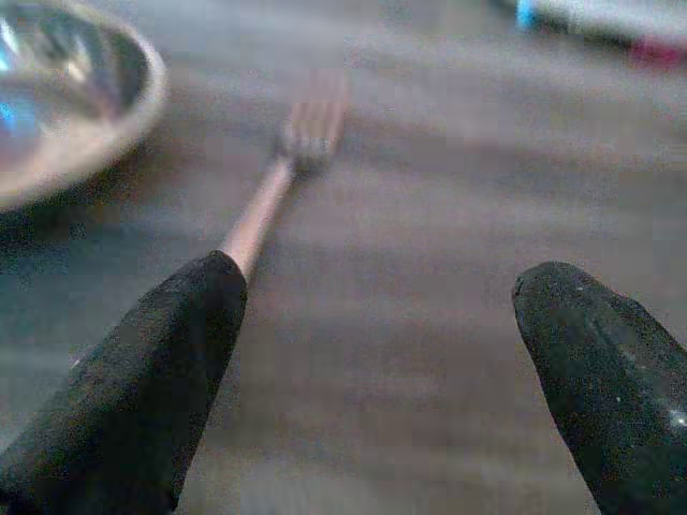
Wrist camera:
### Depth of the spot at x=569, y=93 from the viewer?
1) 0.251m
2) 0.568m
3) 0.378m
1) 0.251m

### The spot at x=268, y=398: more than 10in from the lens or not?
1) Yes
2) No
2) No

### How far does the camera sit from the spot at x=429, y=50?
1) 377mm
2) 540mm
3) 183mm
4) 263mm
4) 263mm

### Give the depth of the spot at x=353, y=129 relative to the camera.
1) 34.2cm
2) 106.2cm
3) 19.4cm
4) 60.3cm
3) 19.4cm

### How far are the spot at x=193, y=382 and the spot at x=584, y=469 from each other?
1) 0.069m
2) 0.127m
1) 0.069m

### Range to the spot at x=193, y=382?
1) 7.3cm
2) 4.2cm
1) 7.3cm

